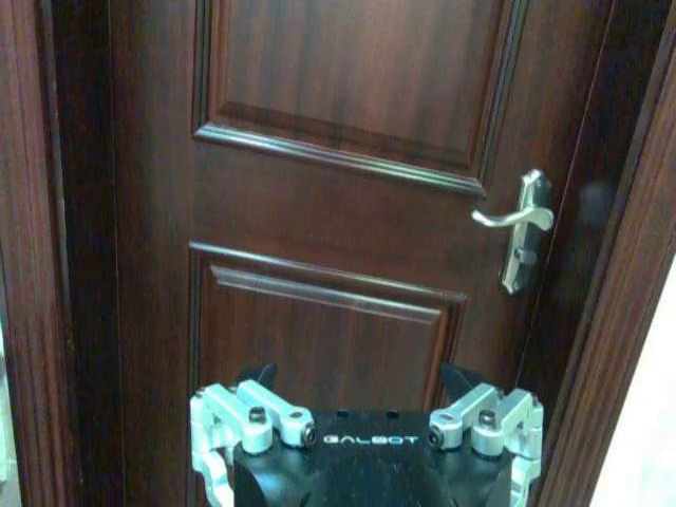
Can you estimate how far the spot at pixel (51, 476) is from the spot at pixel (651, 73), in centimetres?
88.9 cm

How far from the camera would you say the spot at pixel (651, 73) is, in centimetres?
40.7 cm

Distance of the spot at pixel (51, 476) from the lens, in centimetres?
49.3 cm

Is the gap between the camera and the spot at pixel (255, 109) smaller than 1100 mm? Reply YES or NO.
YES

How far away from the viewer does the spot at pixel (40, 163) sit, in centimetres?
39.8 cm

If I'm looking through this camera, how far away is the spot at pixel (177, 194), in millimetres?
527 mm

